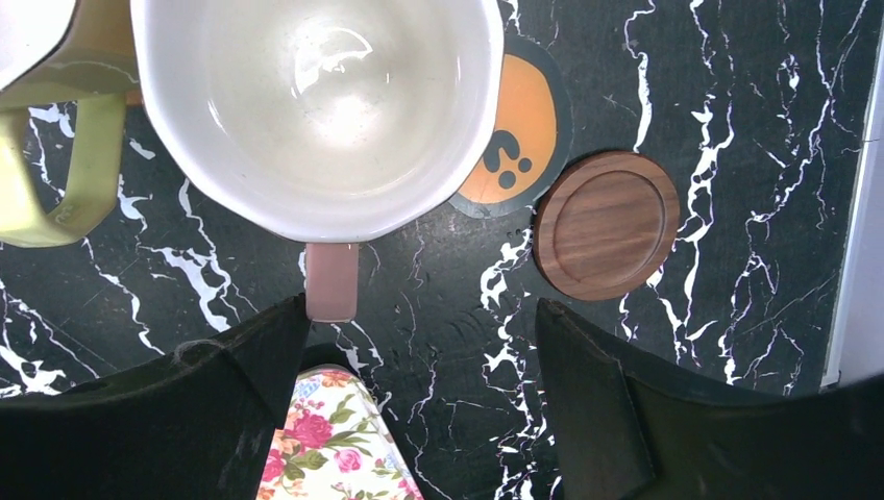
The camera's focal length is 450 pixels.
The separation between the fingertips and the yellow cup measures 109 mm.
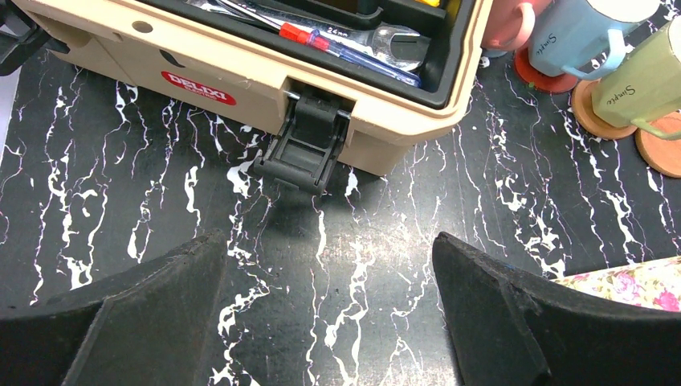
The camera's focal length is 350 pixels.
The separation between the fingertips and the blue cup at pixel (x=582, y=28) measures 388 mm.
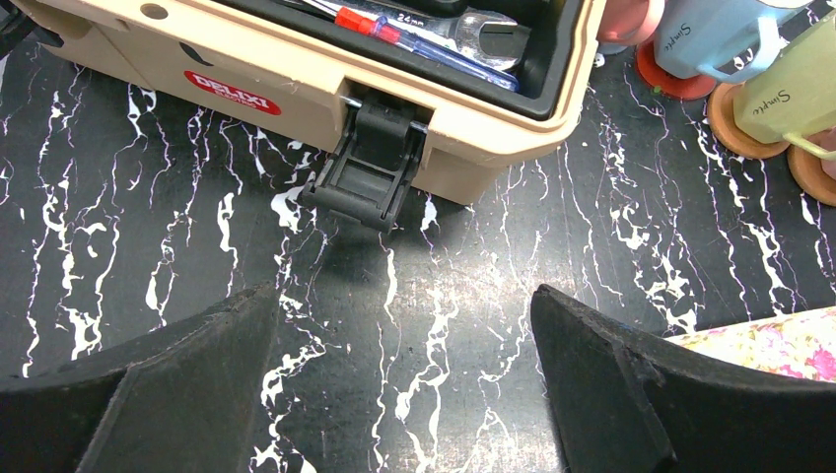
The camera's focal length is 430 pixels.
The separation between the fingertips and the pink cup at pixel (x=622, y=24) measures 363 mm.
